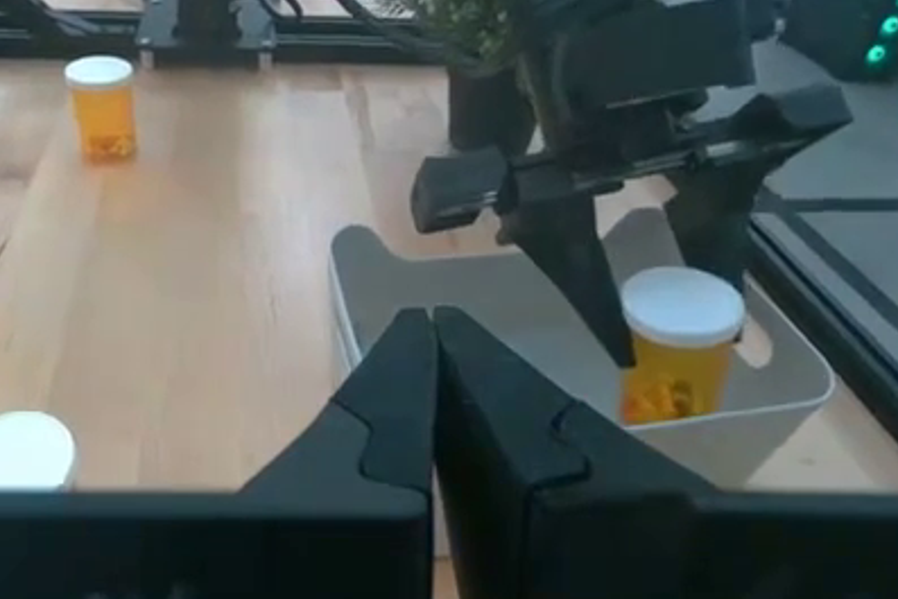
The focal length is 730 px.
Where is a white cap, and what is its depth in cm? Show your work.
Location: (681, 304)
Endpoints: (623, 307), (743, 307)
Span in pixels = 743 - 623 = 120 px
True span: about 4.6 cm
Depth = focal length * true span / span in pixels = 730 * 4.6 / 120 = 28.0 cm
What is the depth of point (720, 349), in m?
0.286
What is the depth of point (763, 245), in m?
0.477
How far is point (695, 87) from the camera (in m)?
0.272
